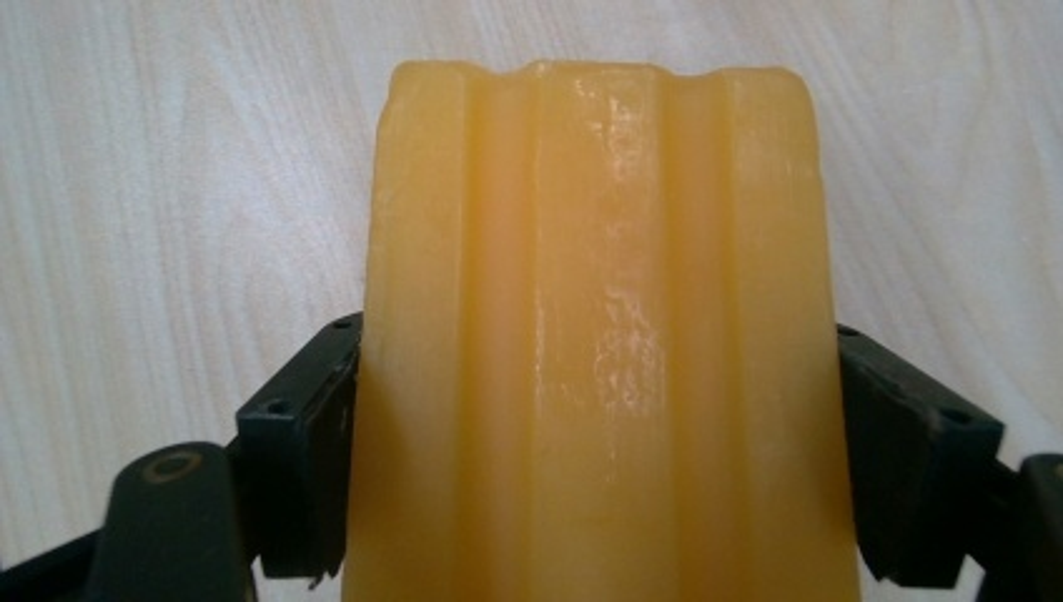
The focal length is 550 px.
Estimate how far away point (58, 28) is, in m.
0.138
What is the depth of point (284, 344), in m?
0.128
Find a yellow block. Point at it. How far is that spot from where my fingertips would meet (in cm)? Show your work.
Where the fingertips would meet: at (573, 332), depth: about 11.2 cm
Yellow block: at (602, 339), depth: about 7.5 cm
Forward = object depth - fingertip depth = 7.5 - 11.2 = -3.7 cm
Right of the fingertips: about 0.1 cm
Down from the fingertips: about -0.1 cm
Distance = sqrt(forward^2 + right^2 + down^2) = sqrt((-3.7)^2 + 0.1^2 + (-0.1)^2) = 3.7 cm
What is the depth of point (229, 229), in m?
0.132
